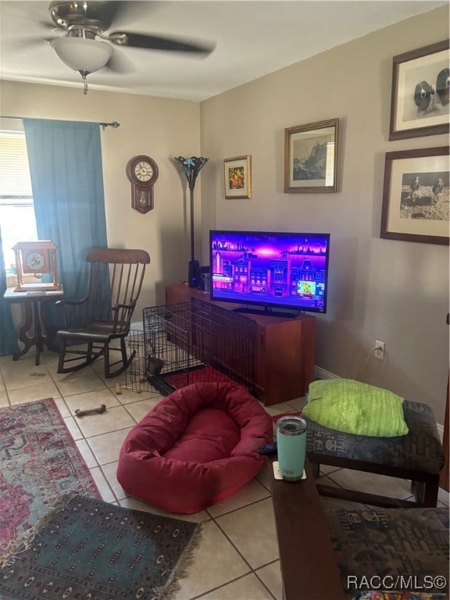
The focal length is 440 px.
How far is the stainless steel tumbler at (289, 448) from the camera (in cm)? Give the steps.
Endpoints: (291, 415), (291, 481)
Real size ≈ 22.6 cm
Apparent size = 481 − 415 = 66 px
Depth = focal length × real size ÷ apparent size = 440 × 22.6 ÷ 66 = 150.7 cm
